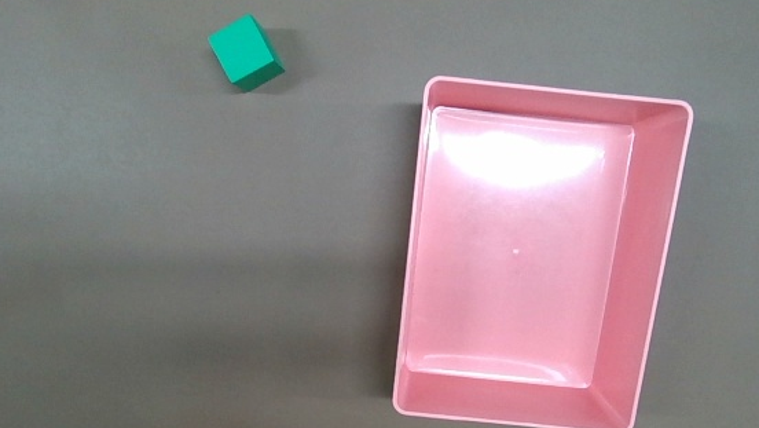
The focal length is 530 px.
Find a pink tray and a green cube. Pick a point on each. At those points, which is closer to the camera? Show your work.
Pink tray: pixel (547, 187), depth: about 58.3 cm
Green cube: pixel (248, 57), depth: about 52.2 cm
Comparison: 52.2 < 58.3
Closer to the camera: green cube
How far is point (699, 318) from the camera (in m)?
0.61
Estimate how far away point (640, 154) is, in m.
0.56
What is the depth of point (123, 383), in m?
0.64
